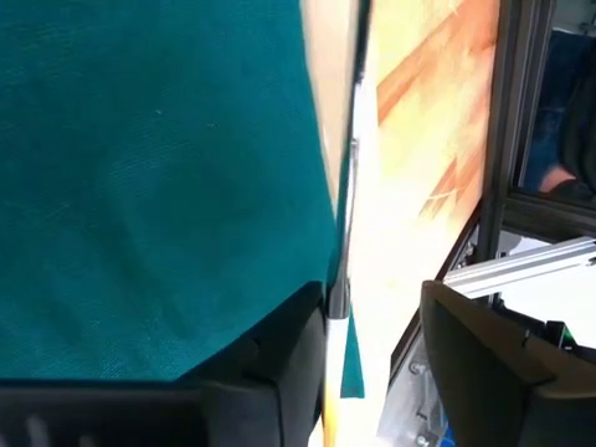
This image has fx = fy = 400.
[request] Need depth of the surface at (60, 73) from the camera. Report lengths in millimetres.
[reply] 72 mm
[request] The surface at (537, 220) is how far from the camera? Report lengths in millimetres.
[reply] 341 mm
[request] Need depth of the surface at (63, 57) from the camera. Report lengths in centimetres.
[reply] 7.1 cm
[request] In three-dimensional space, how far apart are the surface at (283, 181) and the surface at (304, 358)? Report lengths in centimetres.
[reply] 6.0 cm
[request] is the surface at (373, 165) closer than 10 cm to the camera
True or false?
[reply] false
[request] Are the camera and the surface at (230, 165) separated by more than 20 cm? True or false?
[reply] false
